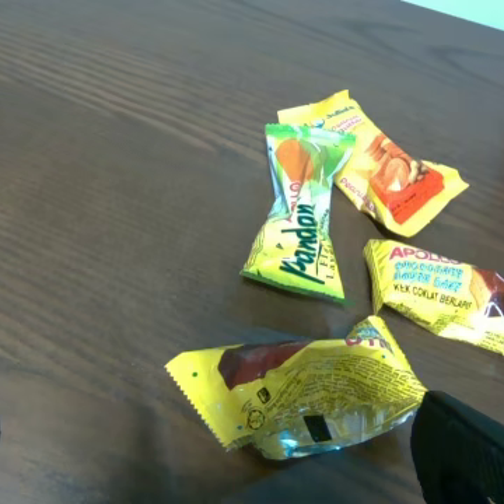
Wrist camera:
[request] What's the actual width across the yellow snack packet seen at (300, 398)?
[reply] 0.046 m.
[request] Along its longest axis, how long is the yellow snack packet seen at (300, 398)?
[reply] 0.092 m.
